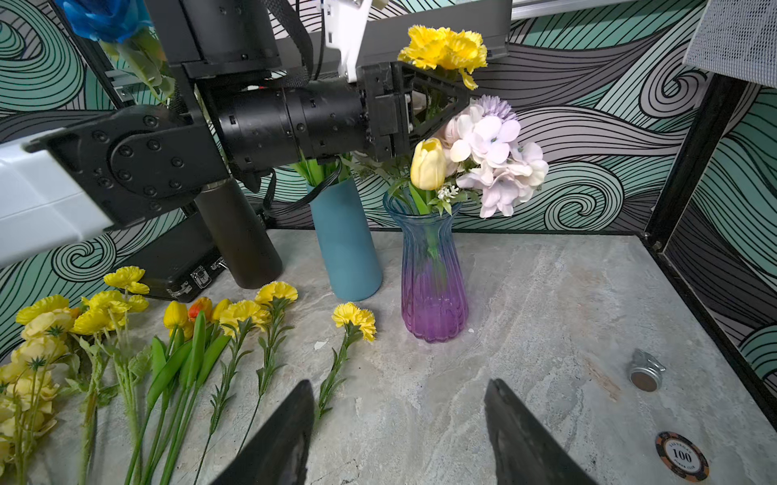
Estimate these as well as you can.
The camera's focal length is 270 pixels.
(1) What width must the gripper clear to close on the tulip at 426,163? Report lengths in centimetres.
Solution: The breadth of the tulip at 426,163 is about 3.3 centimetres.
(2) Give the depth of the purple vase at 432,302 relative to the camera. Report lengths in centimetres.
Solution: The purple vase at 432,302 lies at roughly 37.9 centimetres from the camera.
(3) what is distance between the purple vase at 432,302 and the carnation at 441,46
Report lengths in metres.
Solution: A straight line from the purple vase at 432,302 to the carnation at 441,46 would be 0.277 metres long.
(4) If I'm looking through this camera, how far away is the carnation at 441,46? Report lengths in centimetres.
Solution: The range from the camera to the carnation at 441,46 is 22.5 centimetres.
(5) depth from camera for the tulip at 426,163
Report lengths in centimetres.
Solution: The tulip at 426,163 sits 24.3 centimetres from the camera.
